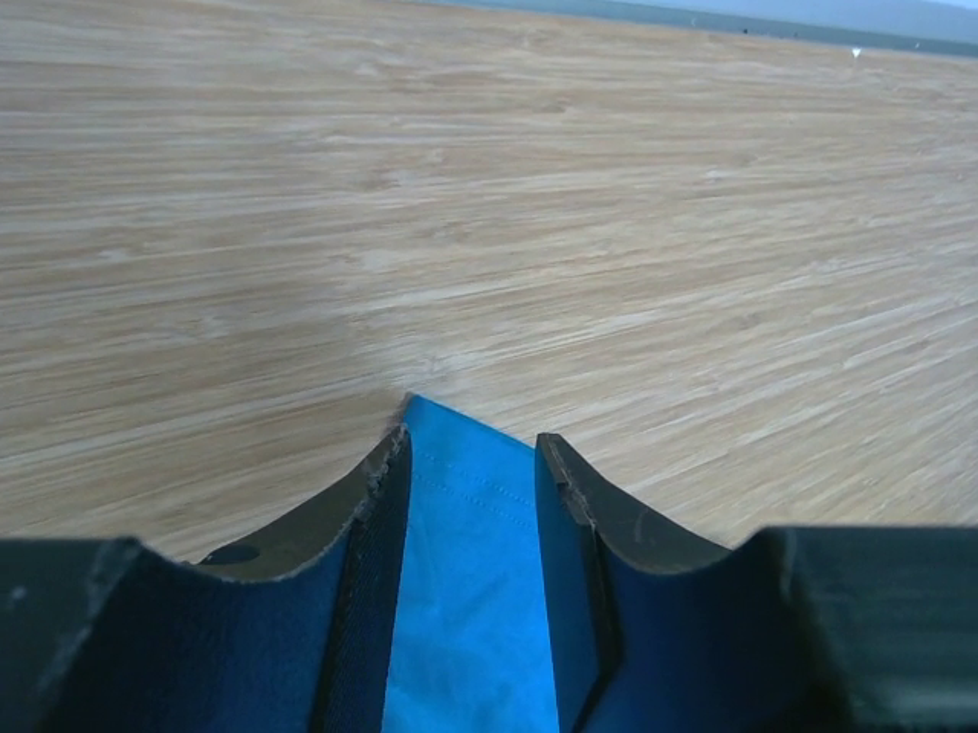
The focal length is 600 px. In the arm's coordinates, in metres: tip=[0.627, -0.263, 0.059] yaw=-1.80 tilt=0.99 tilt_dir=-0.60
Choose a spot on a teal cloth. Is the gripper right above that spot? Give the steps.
Teal cloth: pixel (469, 655)
Spot straight below the gripper: (416, 432)
Offset right in the picture ≈ 0.020 m
Offset up in the picture ≈ -0.072 m
Picture right, in the arm's axes = (cos(yaw), sin(yaw)) = (cos(-1.80), sin(-1.80)) = (-0.227, -0.974)
Picture up, in the arm's axes = (-sin(yaw), cos(yaw)) = (0.974, -0.227)
Move = offset right × picture right + offset up × picture up = 0.020 × (-0.227, -0.974) + (-0.072) × (0.974, -0.227) = (-0.075, -0.003) m
New position = tip + move = (0.627, -0.263) + (-0.075, -0.003) = (0.552, -0.266) m
Length of the move = √((-0.075)² + (-0.003)²) = 0.075 m
Lined up (within 0.02 m)? 0.075 ≥ 0.02, so no
